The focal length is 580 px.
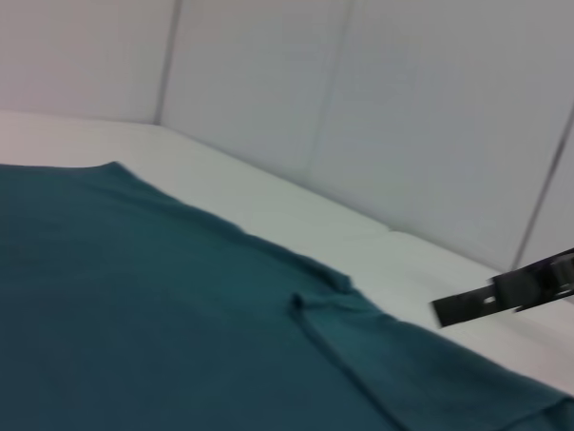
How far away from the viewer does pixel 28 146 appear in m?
0.817

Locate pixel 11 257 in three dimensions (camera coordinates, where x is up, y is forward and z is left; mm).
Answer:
(-34, 475, 225)

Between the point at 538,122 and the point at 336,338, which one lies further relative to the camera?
the point at 538,122

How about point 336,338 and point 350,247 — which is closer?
point 336,338

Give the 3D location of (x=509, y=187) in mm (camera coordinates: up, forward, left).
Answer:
(40, 861, -326)

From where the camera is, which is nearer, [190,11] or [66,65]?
[66,65]

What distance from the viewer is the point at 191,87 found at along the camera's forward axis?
3.946ft

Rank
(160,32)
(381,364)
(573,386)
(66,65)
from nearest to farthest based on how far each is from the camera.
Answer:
(381,364), (573,386), (66,65), (160,32)

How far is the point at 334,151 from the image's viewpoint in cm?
102.5

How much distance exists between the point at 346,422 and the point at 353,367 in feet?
0.242

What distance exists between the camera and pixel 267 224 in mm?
776

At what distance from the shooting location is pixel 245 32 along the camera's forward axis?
3.638 ft

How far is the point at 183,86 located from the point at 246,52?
0.176 m

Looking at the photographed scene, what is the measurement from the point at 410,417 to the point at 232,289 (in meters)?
0.198

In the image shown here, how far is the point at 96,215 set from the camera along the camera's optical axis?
62.1cm

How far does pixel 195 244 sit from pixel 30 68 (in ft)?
1.873

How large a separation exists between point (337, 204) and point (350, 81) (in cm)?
21.2

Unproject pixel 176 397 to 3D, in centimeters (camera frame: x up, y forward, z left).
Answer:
(-11.2, 35.6, 6.8)

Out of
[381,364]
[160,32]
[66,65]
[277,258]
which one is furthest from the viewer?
[160,32]

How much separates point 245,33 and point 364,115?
11.90 inches

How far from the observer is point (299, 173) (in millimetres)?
1072

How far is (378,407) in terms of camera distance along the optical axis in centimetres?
41.0

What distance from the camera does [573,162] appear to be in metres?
0.811
